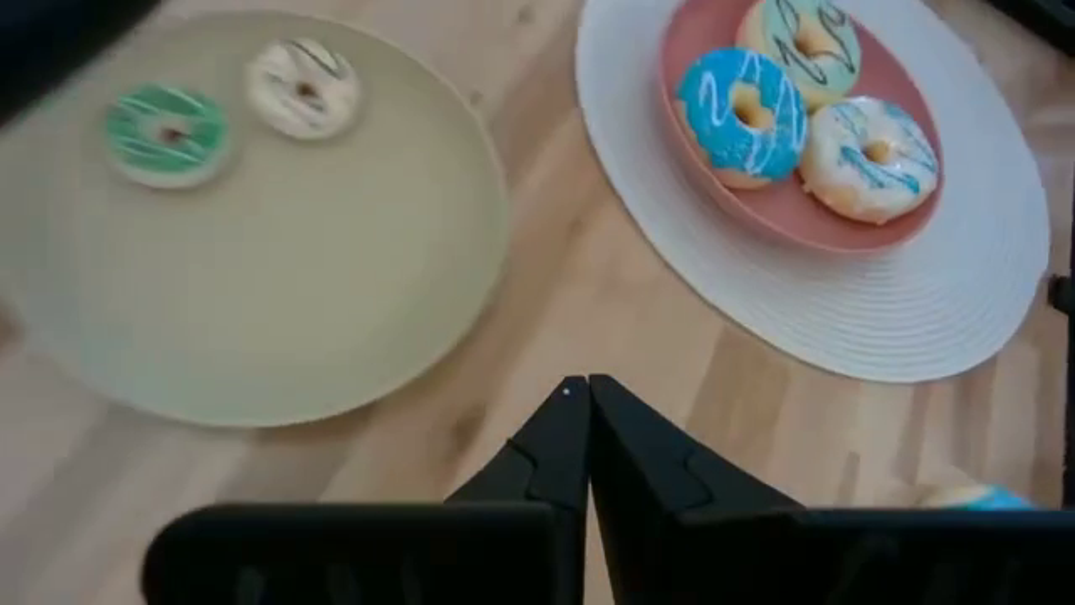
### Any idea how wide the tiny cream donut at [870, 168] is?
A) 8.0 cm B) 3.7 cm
A)

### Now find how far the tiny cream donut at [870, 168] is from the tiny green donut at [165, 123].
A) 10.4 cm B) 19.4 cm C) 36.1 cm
C)

